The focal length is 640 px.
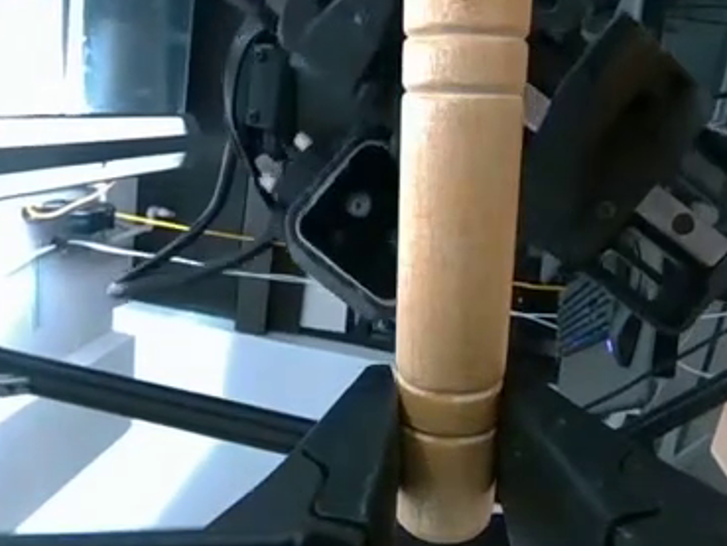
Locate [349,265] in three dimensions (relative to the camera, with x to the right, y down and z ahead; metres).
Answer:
(-0.004, -0.003, 0.212)

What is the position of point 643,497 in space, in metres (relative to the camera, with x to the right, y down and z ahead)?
(0.028, 0.022, 0.061)

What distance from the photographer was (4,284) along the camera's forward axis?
2.727 m

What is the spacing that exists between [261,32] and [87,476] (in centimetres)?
299.1

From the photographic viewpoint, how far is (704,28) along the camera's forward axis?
330.4cm

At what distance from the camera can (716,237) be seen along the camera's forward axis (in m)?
0.180

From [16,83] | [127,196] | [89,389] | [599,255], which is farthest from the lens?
[127,196]

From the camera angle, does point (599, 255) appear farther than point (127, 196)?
No

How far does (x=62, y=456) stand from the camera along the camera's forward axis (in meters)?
2.838

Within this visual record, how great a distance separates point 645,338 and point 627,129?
34.92 inches

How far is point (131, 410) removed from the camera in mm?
686

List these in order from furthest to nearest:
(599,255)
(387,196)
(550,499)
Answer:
(387,196)
(599,255)
(550,499)

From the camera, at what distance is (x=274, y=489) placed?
0.065 m

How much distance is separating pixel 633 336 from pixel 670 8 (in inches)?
125.71

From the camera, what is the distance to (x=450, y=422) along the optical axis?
8.9cm

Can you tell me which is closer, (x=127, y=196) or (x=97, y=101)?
(x=97, y=101)

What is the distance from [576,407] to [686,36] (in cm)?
396.5

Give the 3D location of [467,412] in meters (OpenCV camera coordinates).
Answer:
(0.015, 0.020, 0.089)

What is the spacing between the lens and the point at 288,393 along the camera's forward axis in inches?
148.41

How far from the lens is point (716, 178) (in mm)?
183

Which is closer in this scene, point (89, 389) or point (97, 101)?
point (89, 389)

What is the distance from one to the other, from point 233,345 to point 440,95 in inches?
152.95

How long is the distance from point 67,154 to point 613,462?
70.66 inches
